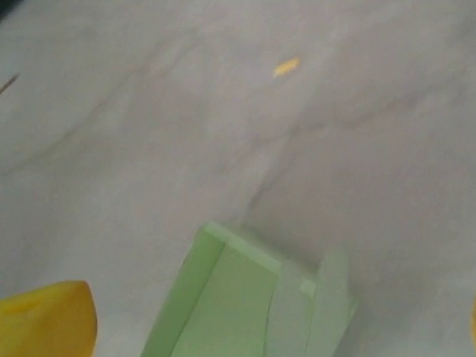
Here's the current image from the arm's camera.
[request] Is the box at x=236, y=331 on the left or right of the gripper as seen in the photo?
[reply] left
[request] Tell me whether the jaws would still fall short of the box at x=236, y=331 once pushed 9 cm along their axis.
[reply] yes
